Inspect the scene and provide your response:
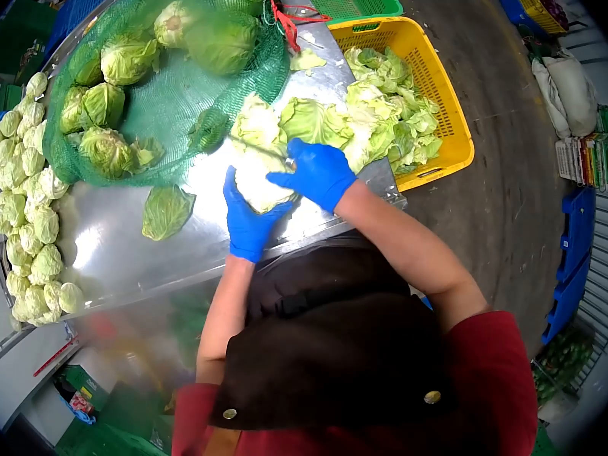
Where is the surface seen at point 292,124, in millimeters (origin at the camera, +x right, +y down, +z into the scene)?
(-22, -213, 448)

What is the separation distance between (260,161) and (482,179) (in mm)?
1592

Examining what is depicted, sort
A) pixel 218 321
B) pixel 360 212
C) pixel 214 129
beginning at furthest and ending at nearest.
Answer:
pixel 214 129 > pixel 218 321 > pixel 360 212

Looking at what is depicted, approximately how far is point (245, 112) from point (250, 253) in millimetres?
259

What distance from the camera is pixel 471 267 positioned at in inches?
58.01

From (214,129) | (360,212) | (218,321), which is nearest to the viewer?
(360,212)

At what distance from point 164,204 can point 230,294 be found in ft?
0.843

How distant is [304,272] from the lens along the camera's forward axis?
1.256 feet

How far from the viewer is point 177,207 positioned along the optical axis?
0.460 metres

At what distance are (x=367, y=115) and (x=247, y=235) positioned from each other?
0.301 meters

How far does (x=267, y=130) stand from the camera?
39.9 centimetres

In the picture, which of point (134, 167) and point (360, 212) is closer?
point (360, 212)

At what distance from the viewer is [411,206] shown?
129.9cm

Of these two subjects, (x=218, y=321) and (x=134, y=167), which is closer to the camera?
(x=218, y=321)

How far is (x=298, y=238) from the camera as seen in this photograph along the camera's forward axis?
48.6 cm

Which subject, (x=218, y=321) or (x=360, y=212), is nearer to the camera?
(x=360, y=212)

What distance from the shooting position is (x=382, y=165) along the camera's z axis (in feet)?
1.556

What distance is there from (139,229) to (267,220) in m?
0.383

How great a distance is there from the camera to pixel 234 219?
376mm

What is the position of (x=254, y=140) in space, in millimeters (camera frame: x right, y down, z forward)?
(-95, -169, 426)

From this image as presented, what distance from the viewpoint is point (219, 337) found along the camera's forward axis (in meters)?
0.327

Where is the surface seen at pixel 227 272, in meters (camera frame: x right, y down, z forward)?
(-0.131, 0.077, 0.382)

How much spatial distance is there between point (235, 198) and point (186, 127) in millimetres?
248
